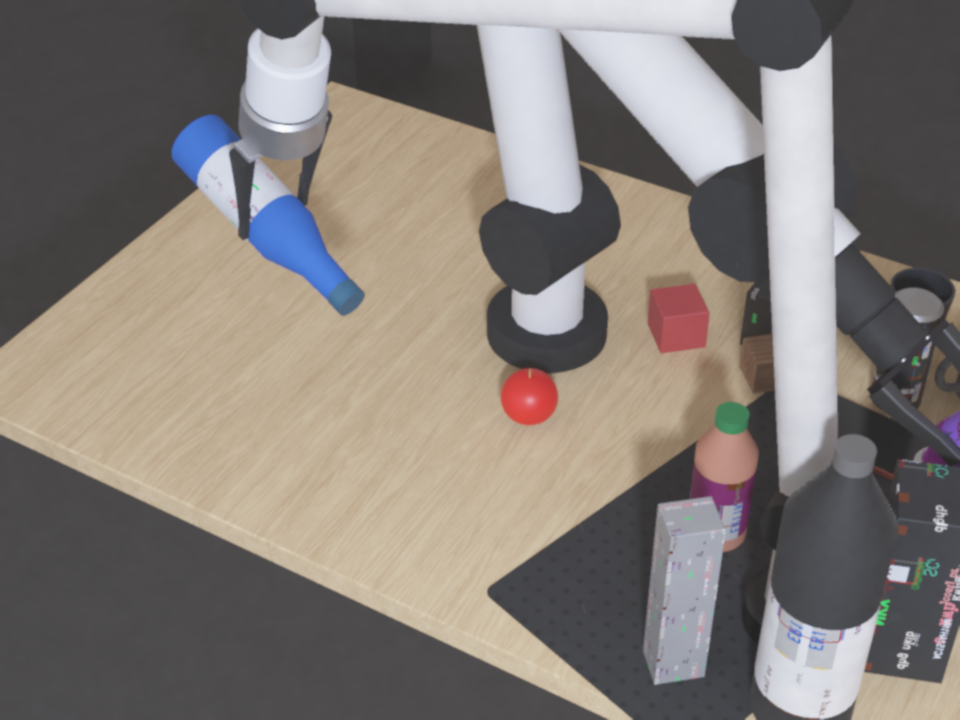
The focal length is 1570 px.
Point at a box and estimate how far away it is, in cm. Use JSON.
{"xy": [920, 576], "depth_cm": 129.7}
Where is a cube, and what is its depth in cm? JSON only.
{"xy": [678, 318], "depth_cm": 168.4}
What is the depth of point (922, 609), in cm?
132.3
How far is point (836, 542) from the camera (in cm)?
117.6
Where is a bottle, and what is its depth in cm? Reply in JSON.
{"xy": [825, 590], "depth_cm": 120.1}
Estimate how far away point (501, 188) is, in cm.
194.9
